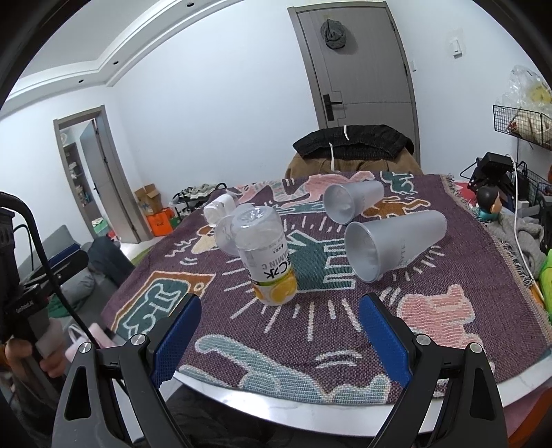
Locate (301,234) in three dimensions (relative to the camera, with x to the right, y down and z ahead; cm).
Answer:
(4.4, -0.5, 42.9)

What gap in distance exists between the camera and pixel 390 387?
5.82 inches

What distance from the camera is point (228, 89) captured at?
1.55m

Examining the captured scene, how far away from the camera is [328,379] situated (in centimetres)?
17.7

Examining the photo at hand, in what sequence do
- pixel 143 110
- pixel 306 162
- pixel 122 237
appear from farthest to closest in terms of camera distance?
pixel 122 237
pixel 143 110
pixel 306 162

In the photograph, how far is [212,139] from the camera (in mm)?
1855

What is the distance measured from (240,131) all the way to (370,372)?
6.512 feet

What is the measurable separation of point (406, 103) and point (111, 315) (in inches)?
82.49

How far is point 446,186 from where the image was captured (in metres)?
0.45

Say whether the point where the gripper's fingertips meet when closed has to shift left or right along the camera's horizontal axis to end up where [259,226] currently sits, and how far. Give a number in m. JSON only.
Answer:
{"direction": "left", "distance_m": 0.022}

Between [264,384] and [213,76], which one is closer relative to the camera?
[264,384]

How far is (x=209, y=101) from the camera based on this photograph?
163.4cm

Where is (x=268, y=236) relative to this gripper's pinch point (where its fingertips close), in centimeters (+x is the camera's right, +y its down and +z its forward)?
(-1.3, -3.7, 10.3)

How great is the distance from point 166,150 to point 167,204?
73.0 cm

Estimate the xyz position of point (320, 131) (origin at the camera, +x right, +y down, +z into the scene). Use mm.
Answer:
(175, -448, 813)

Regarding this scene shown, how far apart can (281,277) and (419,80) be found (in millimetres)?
1757

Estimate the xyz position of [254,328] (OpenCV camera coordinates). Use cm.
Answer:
(-3.2, 12.0, 25.8)

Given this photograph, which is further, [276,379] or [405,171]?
[405,171]

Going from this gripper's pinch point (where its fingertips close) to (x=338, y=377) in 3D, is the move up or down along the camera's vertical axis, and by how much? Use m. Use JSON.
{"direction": "down", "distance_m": 0.107}

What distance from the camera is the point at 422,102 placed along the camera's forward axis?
110.4 centimetres

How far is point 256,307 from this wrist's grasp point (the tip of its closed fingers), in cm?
17.7

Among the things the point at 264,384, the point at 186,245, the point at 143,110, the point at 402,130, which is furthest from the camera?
the point at 143,110

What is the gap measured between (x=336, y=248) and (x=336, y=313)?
0.14 m

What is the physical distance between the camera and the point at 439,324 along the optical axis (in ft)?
0.60

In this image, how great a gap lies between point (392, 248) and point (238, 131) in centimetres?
188.7

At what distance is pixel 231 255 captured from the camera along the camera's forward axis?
16.24 inches
